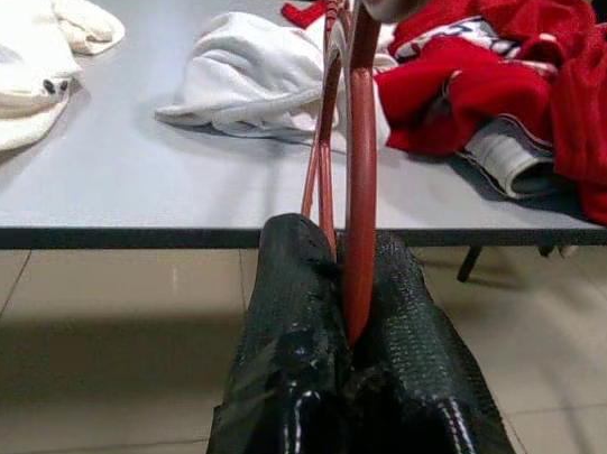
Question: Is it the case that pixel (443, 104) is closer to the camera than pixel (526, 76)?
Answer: No.

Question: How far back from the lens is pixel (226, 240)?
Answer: The estimated depth of pixel (226, 240) from the camera is 270 millimeters.

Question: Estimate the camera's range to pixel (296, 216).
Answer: The photo places pixel (296, 216) at a depth of 84 millimeters.

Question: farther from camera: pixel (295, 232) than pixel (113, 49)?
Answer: No.

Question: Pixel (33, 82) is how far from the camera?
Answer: Pixel (33, 82) appears at a camera distance of 320 millimeters.

